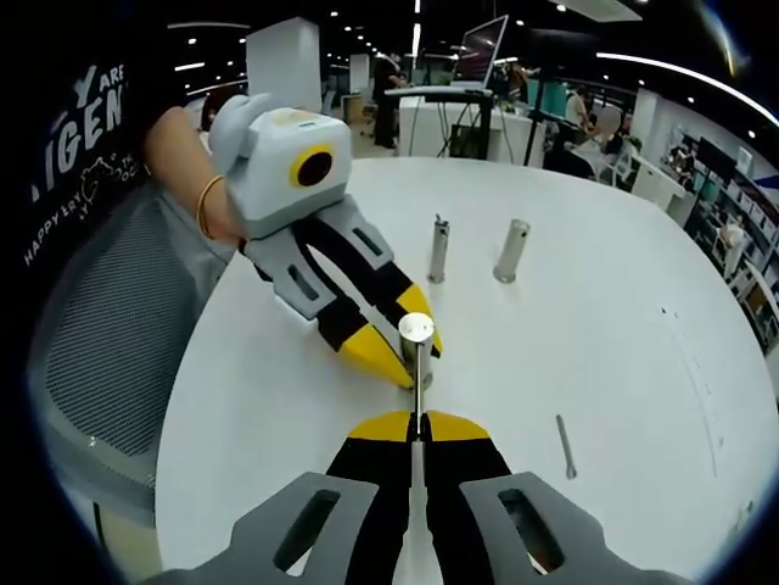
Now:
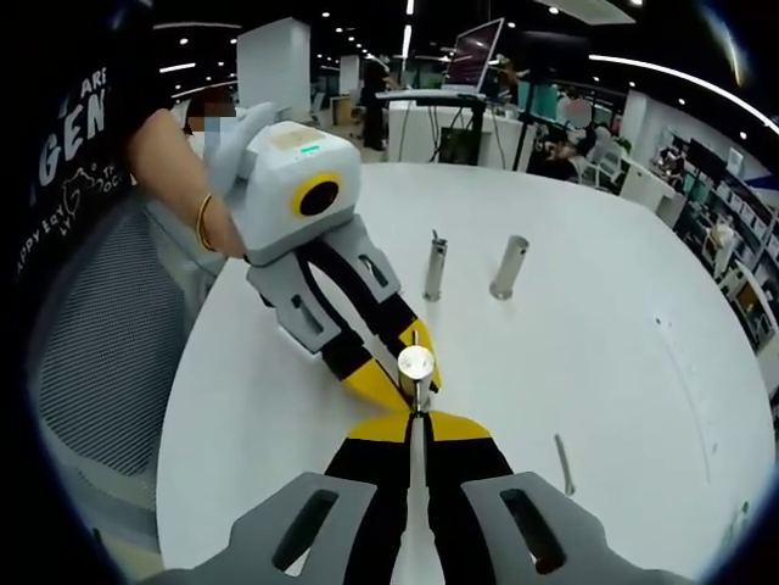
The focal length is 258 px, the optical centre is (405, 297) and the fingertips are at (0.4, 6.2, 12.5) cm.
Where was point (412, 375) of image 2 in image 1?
[412, 338]
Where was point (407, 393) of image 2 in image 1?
[407, 355]
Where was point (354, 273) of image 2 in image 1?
[349, 245]
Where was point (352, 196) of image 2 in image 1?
[344, 172]
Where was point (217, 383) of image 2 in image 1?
[221, 365]
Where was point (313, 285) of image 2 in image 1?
[308, 257]
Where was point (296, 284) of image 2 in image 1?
[292, 255]
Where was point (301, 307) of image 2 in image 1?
[297, 277]
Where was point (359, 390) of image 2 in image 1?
[356, 354]
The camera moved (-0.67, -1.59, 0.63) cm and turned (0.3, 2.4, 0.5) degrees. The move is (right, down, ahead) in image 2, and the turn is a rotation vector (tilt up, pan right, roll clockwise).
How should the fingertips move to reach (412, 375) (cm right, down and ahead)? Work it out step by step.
Match in image 1: (412, 338)
Lens distortion: small
Without the rotation = (412, 338) rotated by (-0.3, -2.4, -0.5) degrees = (402, 339)
Disparity in y = 339 − 375 = -36 px
Pixels from centre = 339 − 297 = 42 px
Depth = (focal length × move down − pixels from centre × move ahead) / disparity = (258 × (-1.59) − 42 × 0.63) / (-36) = (-410.22 − 26.46) / (-36) = -436.68 / (-36) = 12.1 cm
Right of the camera = (x − centre x) × depth / focal length = (412 − 405) × 12.1 / 258 = 0.3 cm
Down from the camera = (y − centre y) × depth / focal length = (375 − 297) × 12.1 / 258 = 3.7 cm
From the fingertips = (right, down, depth) − fingertips = (0.3, 3.7, 12.1) − (0.4, 6.2, 12.5) = (-0.1, -2.5, -0.4) cm
Between the fingers? no
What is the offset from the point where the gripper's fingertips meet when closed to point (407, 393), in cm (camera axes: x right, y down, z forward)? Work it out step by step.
Match in image 1: (407, 355)
Lens distortion: too large to triangulate
Depth by eye ≈ 13.8 cm
Right of the camera ≈ 0.1 cm
Down from the camera ≈ 5.3 cm
From the fingertips = (right, down, depth) − fingertips = (0.1, 5.3, 13.8) − (0.4, 6.2, 12.5) = (-0.3, -0.9, 1.3) cm
Between the fingers? maybe
